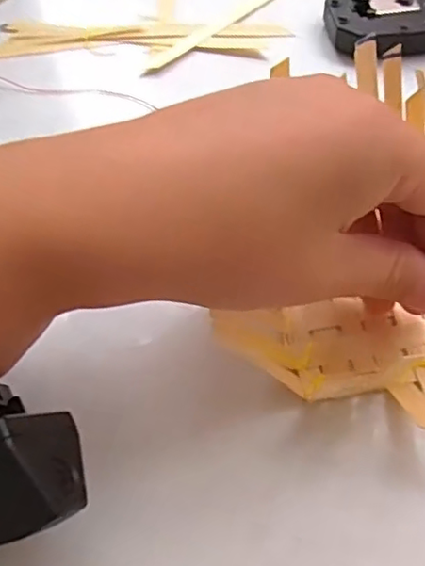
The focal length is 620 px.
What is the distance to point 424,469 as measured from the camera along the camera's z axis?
20.8 centimetres

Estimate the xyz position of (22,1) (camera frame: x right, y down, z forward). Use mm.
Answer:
(-137, -203, 439)

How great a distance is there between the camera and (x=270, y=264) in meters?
0.167

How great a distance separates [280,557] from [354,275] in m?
0.093

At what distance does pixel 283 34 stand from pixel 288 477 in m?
0.243

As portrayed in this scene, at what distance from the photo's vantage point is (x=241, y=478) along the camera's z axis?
21.3cm

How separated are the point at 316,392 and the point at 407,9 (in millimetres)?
216

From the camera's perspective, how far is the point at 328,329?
0.780 feet

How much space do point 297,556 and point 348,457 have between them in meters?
0.036

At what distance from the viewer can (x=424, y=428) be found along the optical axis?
216mm

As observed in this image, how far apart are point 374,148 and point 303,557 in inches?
5.09

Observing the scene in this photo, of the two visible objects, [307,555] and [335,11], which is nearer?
[307,555]

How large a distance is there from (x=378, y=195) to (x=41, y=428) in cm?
11.4

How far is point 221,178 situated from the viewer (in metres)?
0.159

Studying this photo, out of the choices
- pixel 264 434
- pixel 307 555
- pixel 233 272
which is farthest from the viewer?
pixel 264 434

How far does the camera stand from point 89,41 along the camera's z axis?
13.26 inches

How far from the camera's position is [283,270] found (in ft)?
0.556

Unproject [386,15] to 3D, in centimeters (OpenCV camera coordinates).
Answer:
(9.2, -14.1, 31.6)

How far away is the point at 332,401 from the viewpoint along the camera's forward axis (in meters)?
0.224

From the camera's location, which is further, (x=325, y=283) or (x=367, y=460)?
(x=367, y=460)

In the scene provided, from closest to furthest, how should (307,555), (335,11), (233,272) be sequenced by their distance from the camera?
1. (233,272)
2. (307,555)
3. (335,11)

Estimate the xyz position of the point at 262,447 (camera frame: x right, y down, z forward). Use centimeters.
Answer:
(1.8, 5.7, 21.8)
